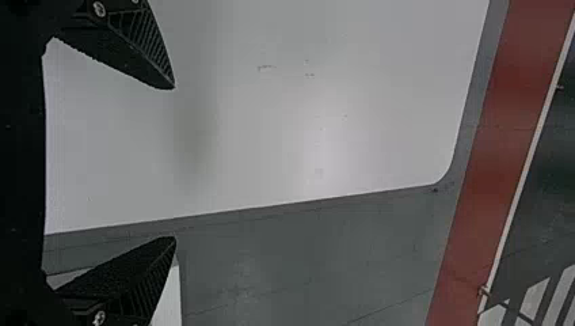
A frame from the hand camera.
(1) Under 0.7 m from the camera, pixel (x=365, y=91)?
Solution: Yes
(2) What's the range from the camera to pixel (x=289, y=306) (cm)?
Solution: About 151.6 cm
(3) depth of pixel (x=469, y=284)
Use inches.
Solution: About 99.5 in
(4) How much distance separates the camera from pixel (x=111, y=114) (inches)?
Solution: About 8.7 in
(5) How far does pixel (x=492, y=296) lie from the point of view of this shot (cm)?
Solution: About 279.3 cm
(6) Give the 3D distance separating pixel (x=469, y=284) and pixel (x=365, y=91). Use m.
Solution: About 2.871 m
